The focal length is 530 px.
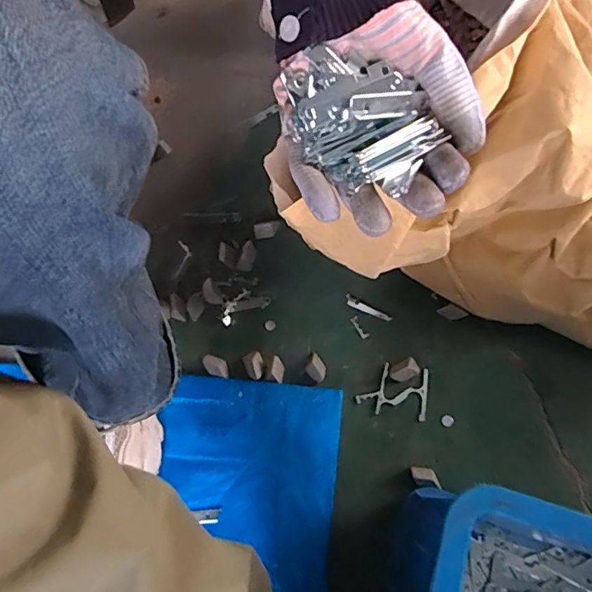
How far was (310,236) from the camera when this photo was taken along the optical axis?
1.434ft

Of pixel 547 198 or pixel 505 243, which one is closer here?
pixel 547 198

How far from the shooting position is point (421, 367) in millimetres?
550

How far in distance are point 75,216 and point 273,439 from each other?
39.4 centimetres

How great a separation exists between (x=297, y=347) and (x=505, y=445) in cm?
22.8

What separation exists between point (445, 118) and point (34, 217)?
0.20m

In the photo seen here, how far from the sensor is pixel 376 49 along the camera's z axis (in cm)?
26.6

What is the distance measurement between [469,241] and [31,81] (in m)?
0.46

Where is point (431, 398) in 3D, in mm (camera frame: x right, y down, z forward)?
(137, 104, 541)

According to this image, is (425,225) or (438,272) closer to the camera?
(425,225)

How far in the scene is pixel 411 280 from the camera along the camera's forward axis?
0.57 m

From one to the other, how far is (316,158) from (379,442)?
347 millimetres

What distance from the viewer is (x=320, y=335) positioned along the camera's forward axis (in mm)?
567

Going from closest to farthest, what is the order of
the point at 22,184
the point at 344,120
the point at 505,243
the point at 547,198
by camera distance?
the point at 22,184
the point at 344,120
the point at 547,198
the point at 505,243

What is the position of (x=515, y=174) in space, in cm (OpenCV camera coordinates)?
(16.7, -9.3, 40.6)

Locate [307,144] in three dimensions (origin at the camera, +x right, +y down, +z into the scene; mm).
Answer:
(6, -75, 265)

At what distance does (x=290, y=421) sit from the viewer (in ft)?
1.73

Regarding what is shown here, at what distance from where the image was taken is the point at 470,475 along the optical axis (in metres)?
0.51

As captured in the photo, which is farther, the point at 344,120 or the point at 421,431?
the point at 421,431

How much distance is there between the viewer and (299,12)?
252 mm

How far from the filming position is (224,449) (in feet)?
1.73

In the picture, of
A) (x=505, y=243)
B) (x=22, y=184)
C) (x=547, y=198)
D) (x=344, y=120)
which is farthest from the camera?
(x=505, y=243)

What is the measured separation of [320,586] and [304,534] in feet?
0.14
